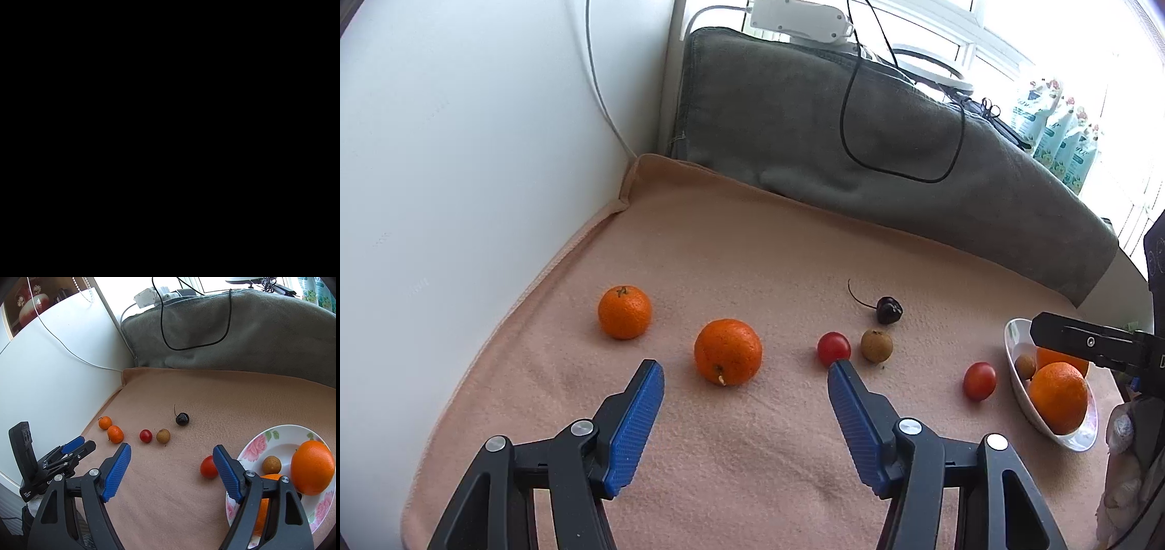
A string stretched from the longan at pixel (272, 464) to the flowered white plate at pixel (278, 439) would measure 4.4 centimeters.
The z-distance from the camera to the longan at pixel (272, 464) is 12.1 centimeters.
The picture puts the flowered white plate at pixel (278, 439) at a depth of 14.1 centimeters.
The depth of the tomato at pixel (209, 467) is 16.1 centimeters.
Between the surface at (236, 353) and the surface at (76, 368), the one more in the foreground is the surface at (236, 353).
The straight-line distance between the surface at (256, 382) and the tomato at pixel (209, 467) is 20.7 centimeters.
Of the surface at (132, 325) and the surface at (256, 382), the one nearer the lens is the surface at (256, 382).
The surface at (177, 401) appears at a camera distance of 30.2 centimeters.
